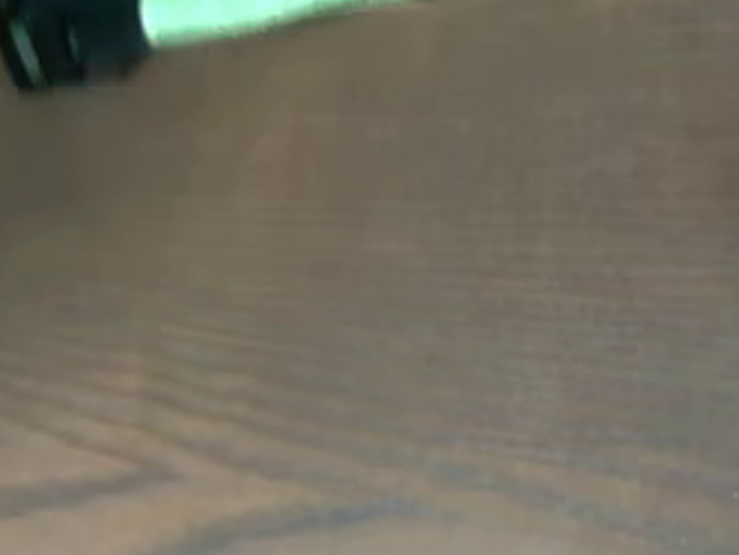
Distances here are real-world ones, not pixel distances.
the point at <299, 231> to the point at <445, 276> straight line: 0.062 m
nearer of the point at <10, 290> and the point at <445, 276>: the point at <445, 276>
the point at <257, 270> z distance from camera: 0.345 m
